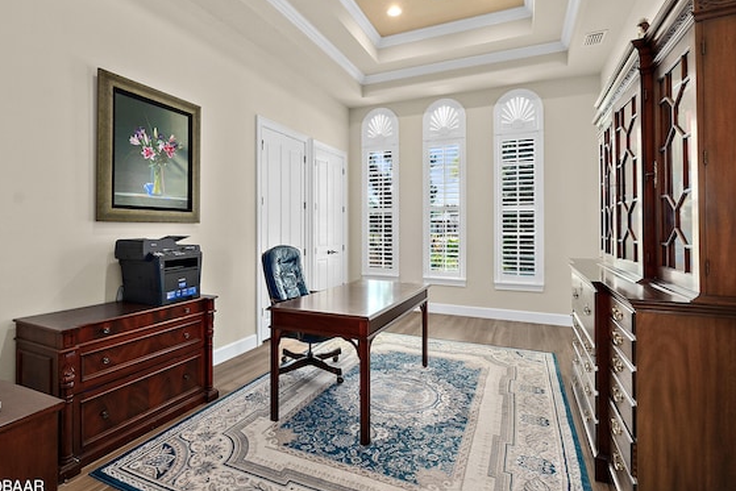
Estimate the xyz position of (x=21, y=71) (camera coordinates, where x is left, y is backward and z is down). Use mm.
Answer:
(2024, -2232, -1017)

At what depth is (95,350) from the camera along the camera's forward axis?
2.19 m

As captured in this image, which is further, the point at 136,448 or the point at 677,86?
the point at 136,448

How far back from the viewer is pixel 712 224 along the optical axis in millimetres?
1515

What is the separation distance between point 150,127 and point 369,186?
11.9 feet

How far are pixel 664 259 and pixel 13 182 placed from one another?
11.5ft

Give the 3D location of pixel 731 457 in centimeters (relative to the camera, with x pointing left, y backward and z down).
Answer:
(-132, -150, 77)

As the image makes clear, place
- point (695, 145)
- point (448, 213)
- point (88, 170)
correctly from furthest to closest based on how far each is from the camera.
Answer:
point (448, 213) > point (88, 170) > point (695, 145)

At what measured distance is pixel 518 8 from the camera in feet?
14.2

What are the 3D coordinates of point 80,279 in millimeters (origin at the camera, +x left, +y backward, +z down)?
(1912, -2605, 225)

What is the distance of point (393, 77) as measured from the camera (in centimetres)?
546

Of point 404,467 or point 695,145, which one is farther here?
point 404,467

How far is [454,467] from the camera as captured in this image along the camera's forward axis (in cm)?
219

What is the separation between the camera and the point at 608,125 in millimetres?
2843

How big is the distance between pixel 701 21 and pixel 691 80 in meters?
0.21

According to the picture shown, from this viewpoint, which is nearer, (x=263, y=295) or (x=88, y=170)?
(x=88, y=170)

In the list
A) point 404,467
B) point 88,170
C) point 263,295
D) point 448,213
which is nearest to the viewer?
point 404,467

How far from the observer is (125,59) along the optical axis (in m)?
2.84

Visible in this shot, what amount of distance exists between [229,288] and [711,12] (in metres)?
3.85

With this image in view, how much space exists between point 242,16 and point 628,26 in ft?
11.6

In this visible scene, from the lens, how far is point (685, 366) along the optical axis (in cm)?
154

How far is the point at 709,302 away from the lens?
149 centimetres

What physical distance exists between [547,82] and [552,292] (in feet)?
9.02
